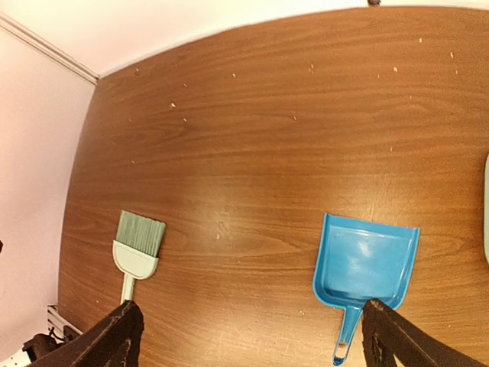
If you want to line up with the mint-green hand brush at pixel (140, 233), is it a left or a right move?
I'm going with left.

How far to go forward till I'm level with the mint-green hand brush at pixel (140, 233) (cm)? Roughly is fine.
30 cm along the approach axis.

Along the tool's pointing axis, how far past the tip is the blue dustpan at pixel (365, 259) (cm)? Roughly is fine.
Around 17 cm to go.

Need to know: does aligning with the blue dustpan at pixel (365, 259) require a leftward move of the jaws?
no

